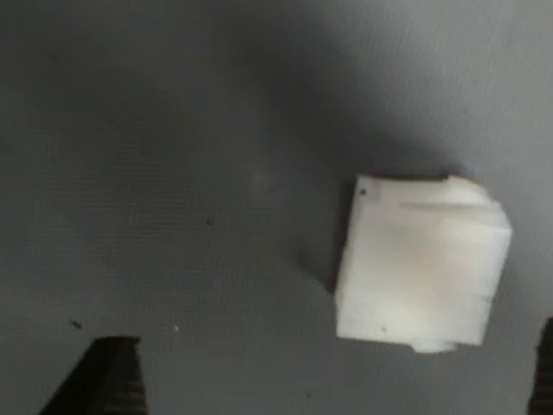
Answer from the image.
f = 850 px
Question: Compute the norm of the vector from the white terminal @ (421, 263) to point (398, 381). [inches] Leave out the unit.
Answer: 1.4

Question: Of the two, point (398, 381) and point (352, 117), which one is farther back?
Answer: point (398, 381)

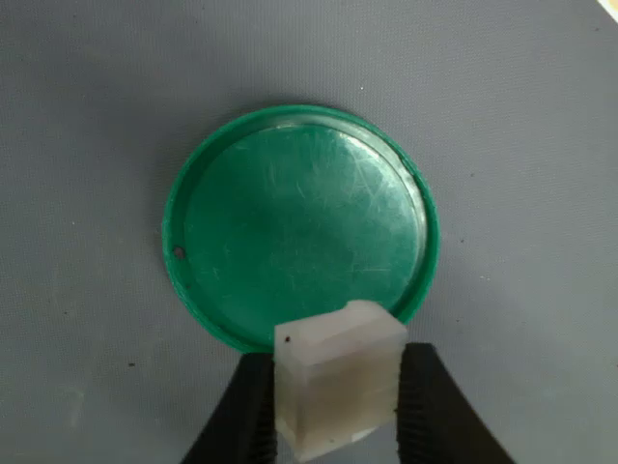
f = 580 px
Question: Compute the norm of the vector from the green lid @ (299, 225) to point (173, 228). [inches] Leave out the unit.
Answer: 1.6

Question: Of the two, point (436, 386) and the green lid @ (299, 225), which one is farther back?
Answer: green lid @ (299, 225)

